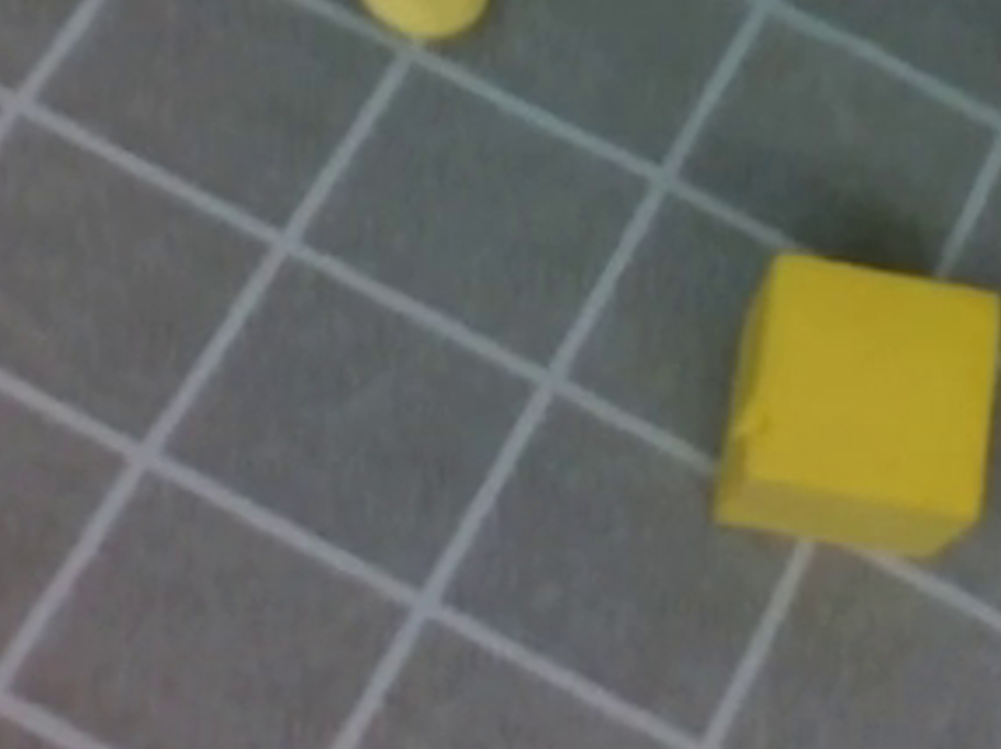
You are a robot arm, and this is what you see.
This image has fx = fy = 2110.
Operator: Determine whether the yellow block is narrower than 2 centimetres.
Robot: No
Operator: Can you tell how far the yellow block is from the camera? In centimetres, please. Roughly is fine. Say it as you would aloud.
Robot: Thirty-one centimetres
